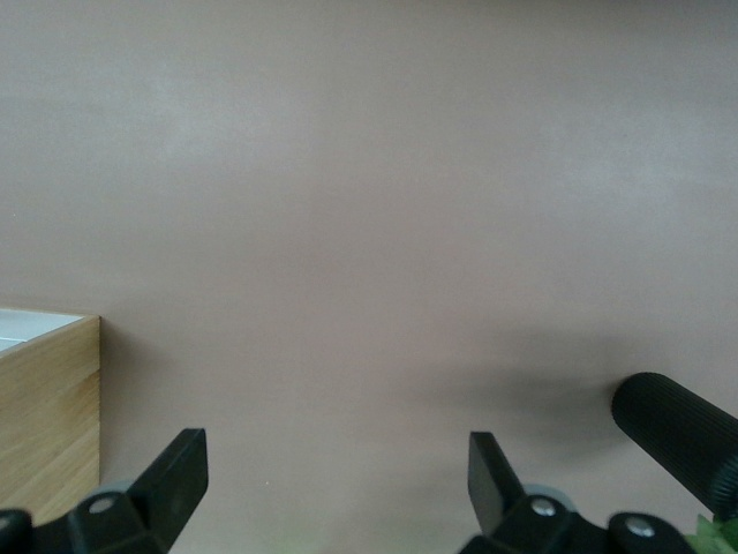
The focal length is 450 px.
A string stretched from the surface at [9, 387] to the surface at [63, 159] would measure 0.277m.
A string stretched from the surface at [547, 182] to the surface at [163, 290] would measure 0.509m.
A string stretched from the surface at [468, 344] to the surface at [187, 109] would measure 0.461m.
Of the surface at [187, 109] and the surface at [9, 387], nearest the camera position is the surface at [9, 387].
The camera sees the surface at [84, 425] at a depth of 0.575m.
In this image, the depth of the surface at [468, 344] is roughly 0.594m.
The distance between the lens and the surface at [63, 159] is 0.546m.
